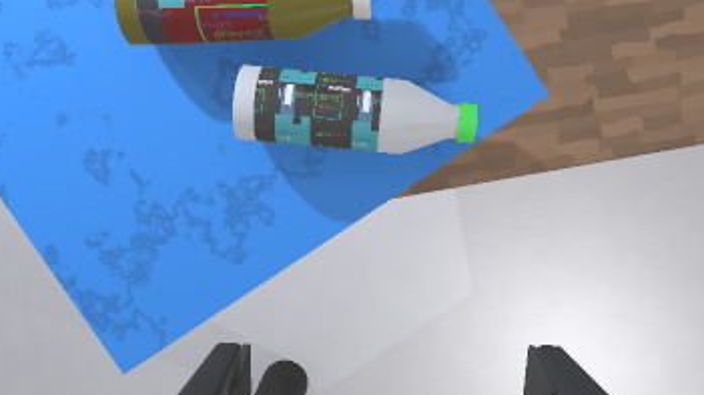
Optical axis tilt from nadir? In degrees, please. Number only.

8

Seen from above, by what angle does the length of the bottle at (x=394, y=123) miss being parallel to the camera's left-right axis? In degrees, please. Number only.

5

